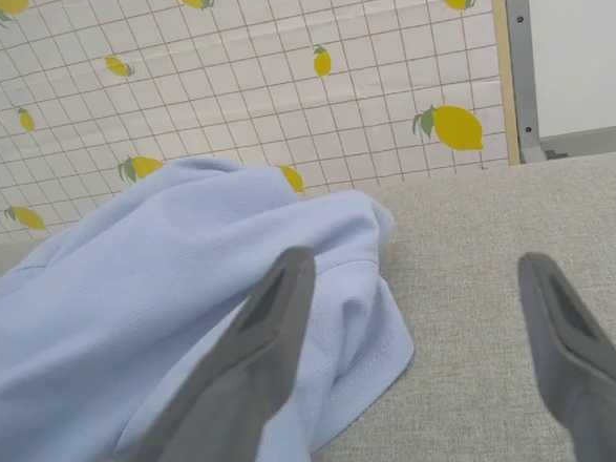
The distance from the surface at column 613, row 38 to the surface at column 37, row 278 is 101.8 centimetres.
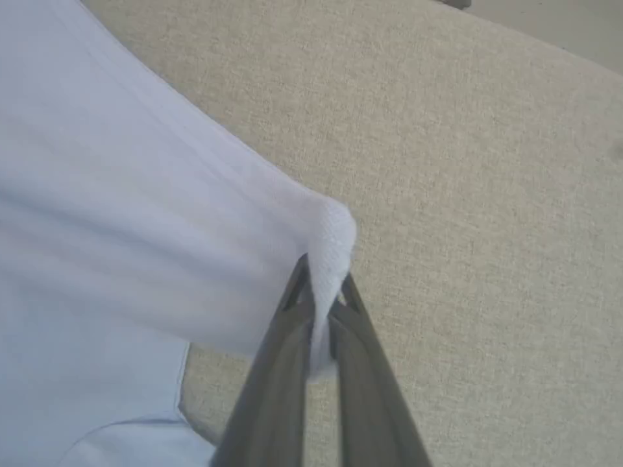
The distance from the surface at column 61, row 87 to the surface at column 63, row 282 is 11.6 centimetres.
